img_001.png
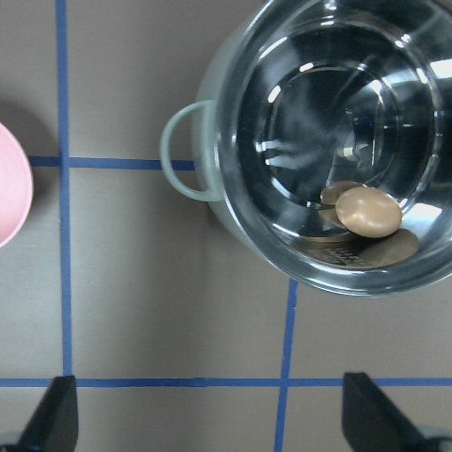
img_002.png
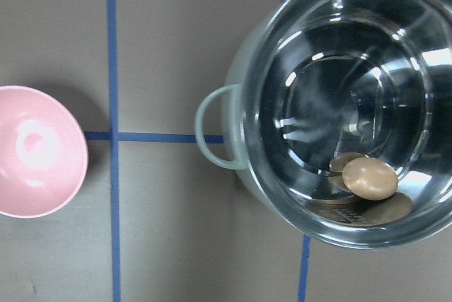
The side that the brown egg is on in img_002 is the right.
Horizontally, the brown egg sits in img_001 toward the right.
